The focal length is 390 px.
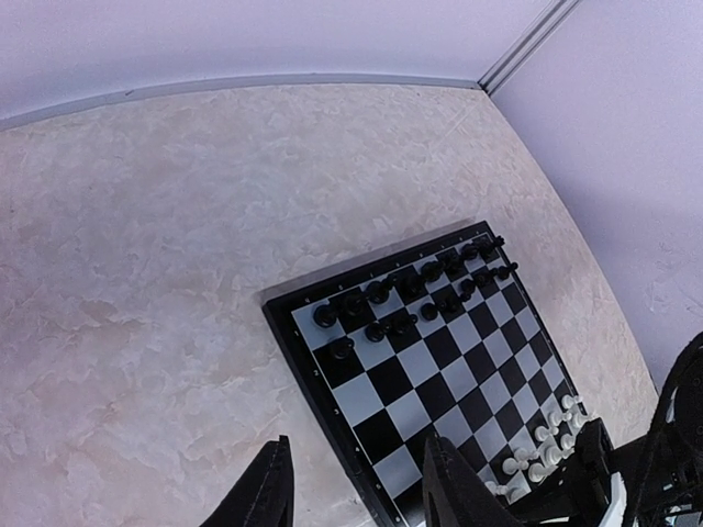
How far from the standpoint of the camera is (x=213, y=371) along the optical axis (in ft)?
0.831

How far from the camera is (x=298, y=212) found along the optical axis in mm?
343

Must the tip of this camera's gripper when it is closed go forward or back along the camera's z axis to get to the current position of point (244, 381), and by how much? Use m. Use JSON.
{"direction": "forward", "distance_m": 0.166}

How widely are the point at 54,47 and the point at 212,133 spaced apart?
0.608ft

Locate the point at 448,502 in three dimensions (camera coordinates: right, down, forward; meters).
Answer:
(0.019, 0.048, 0.067)

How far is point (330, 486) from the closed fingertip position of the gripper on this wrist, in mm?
193

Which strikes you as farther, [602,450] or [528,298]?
[528,298]

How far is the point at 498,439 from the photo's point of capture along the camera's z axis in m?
0.310

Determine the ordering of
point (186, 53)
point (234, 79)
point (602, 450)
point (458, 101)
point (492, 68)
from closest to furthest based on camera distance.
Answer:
point (602, 450)
point (186, 53)
point (234, 79)
point (458, 101)
point (492, 68)

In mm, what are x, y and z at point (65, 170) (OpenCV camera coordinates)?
(-241, -79, 258)

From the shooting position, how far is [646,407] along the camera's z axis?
478 millimetres

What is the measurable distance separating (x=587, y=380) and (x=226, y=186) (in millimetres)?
481

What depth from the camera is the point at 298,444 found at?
256 mm

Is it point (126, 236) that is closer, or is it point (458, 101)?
point (126, 236)

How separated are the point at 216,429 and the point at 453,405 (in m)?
0.190

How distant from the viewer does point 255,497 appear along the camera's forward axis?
65 millimetres

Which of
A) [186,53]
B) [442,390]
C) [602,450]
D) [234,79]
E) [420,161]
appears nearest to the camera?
[602,450]

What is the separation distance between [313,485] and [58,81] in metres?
0.428

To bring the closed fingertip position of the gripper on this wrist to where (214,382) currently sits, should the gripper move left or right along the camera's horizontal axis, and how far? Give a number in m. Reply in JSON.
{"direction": "left", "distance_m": 0.097}

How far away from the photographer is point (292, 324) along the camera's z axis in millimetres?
279

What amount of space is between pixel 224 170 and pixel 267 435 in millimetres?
224

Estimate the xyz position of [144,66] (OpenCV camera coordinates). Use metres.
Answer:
(-0.217, -0.206, 0.328)

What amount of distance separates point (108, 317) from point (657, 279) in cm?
77.8

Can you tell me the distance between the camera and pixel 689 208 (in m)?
0.466

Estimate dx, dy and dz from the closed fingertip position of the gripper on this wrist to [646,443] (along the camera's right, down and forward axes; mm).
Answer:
(135, 32, 36)

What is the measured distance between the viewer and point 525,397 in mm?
345
